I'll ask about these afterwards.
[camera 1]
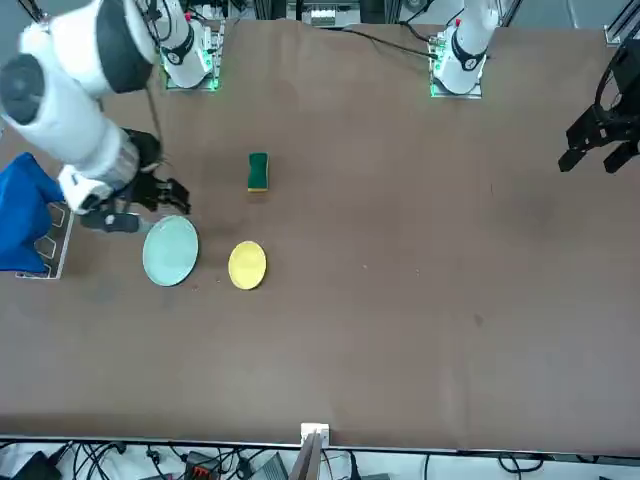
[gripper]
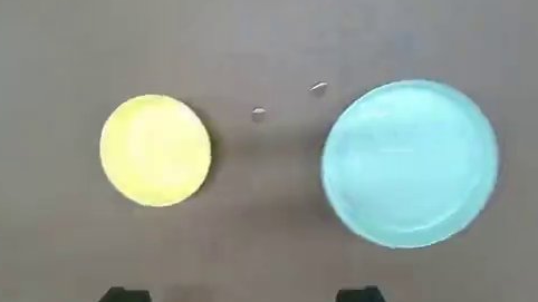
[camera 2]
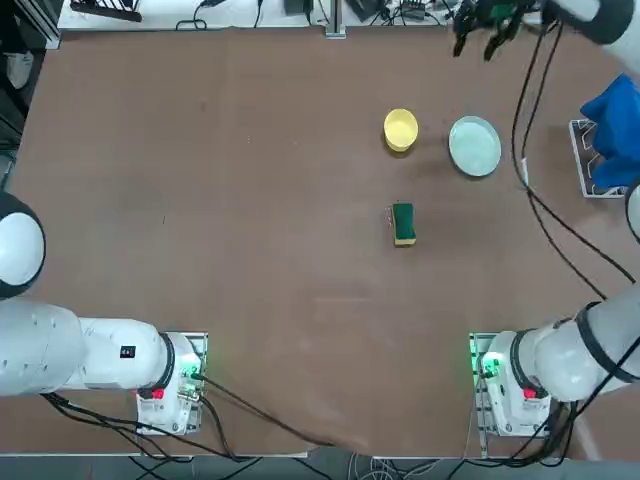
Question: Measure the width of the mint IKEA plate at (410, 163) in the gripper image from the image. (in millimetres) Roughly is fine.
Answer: Approx. 187 mm.

